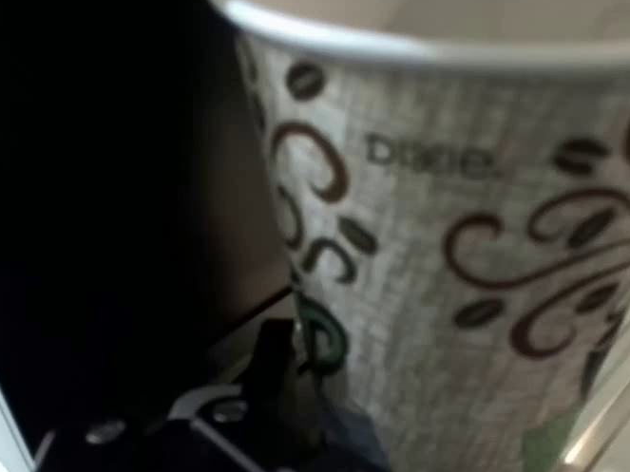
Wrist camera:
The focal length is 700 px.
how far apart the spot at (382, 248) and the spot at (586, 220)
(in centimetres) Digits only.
2.9
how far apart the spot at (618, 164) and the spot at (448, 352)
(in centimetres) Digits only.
4.1
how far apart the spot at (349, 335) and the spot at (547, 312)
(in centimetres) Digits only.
3.4
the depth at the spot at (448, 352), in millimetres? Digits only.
113
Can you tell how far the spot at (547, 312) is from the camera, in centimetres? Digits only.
10.7
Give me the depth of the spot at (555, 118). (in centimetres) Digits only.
8.4
